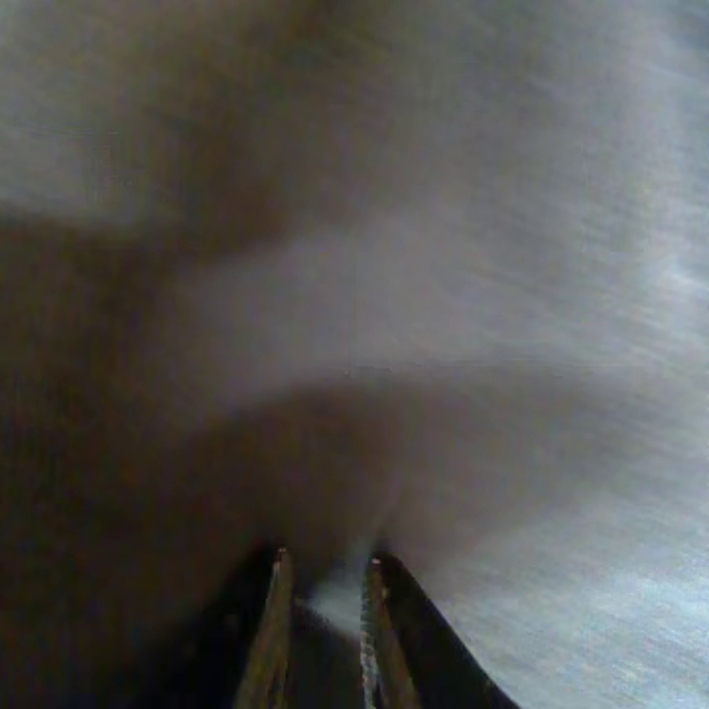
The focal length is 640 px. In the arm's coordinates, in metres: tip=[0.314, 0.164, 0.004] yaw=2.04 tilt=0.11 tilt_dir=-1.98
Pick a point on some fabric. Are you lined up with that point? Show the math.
Fabric: pixel (453, 282)
Going straight down, the gripper lands at: (330, 534)
Gap right in the picture ~ 0.017 m
Gap up in the picture ~ 0.043 m
Picture right, in the arm's axes = (cos(yaw), sin(yaw)) = (cos(2.04), sin(2.04)) = (-0.452, 0.892)
Picture up, in the arm's axes = (-sin(yaw), cos(yaw)) = (-0.892, -0.452)
Move = gap right * picture right + gap up * picture up = 0.017 * (-0.452, 0.892) + 0.043 * (-0.892, -0.452) = (-0.046, -0.004) m
Goal = tip + move = (0.314, 0.164) + (-0.046, -0.004) = (0.268, 0.160) m
Length of the move = sqrt((-0.046)**2 + (-0.004)**2) = 0.046 m
Lined up (within 0.02 m)? 0.046 >= 0.02, so no
